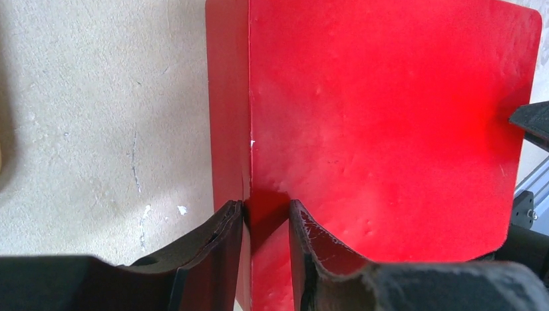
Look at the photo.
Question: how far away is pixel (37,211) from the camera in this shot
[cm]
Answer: 15

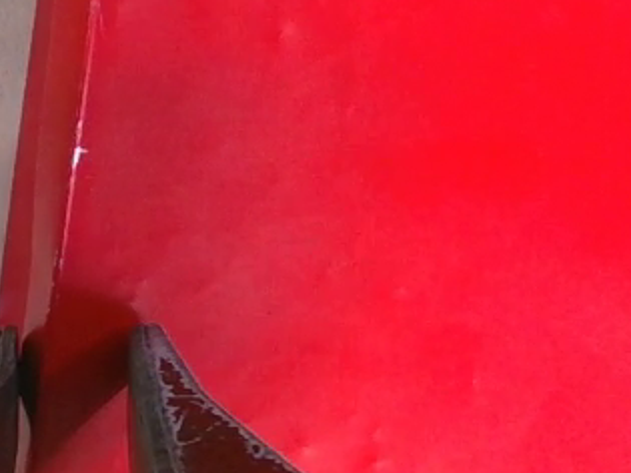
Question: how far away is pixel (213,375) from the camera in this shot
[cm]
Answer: 15

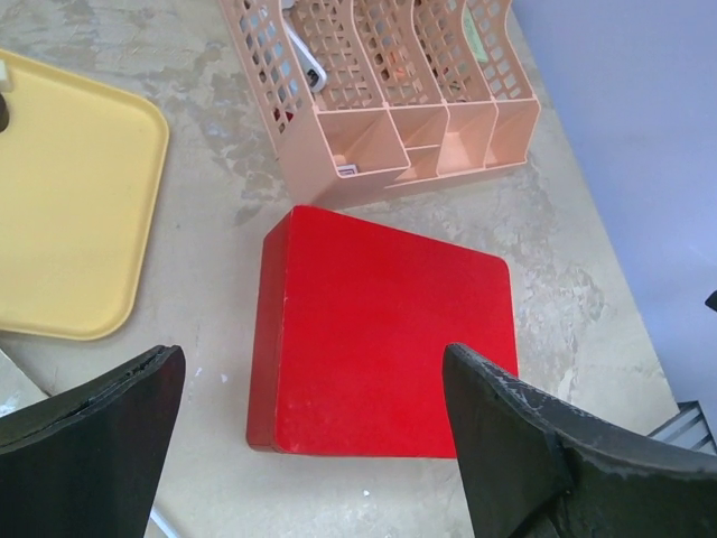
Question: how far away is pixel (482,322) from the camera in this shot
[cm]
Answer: 47

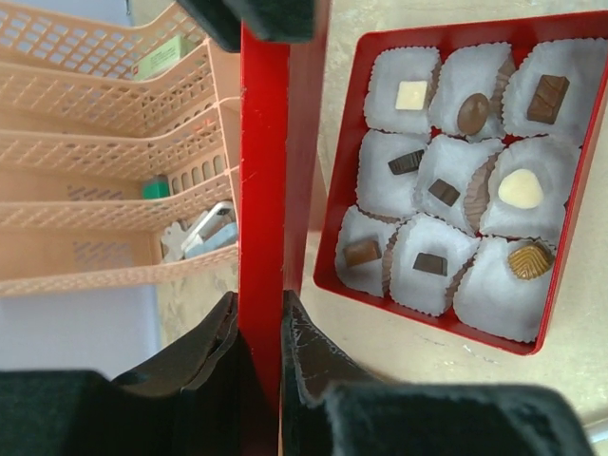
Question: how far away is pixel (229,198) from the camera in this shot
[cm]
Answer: 54

